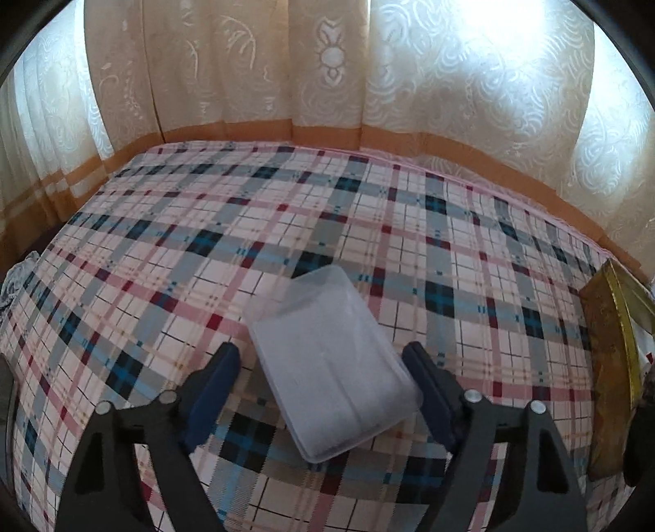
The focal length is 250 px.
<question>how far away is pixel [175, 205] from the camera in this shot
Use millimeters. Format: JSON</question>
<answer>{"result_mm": 199}</answer>
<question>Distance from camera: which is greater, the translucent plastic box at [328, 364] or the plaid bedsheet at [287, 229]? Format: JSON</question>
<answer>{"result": "plaid bedsheet"}</answer>
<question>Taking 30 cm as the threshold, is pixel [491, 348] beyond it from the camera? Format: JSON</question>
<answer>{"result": false}</answer>
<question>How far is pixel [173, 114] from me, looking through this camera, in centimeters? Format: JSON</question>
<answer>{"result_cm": 26.5}</answer>
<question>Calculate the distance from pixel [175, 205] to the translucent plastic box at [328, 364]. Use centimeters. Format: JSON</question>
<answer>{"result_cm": 20.3}</answer>
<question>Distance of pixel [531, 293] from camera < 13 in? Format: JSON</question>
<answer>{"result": true}</answer>
